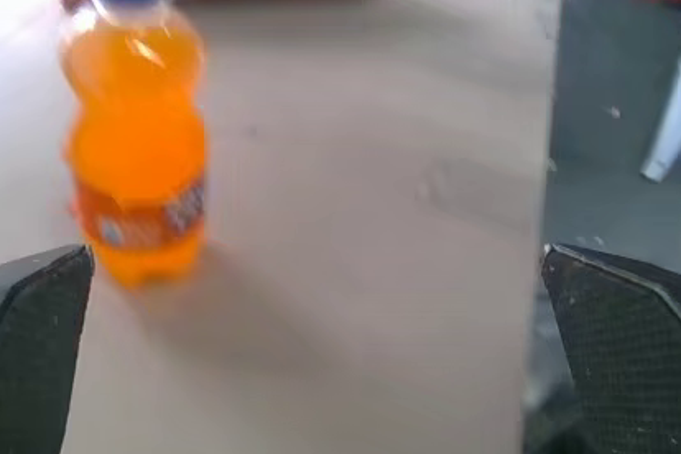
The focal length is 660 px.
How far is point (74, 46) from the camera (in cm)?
23.3
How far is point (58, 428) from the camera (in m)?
0.09
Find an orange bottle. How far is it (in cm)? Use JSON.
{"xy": [130, 48], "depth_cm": 23.2}
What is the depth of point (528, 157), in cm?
40.9
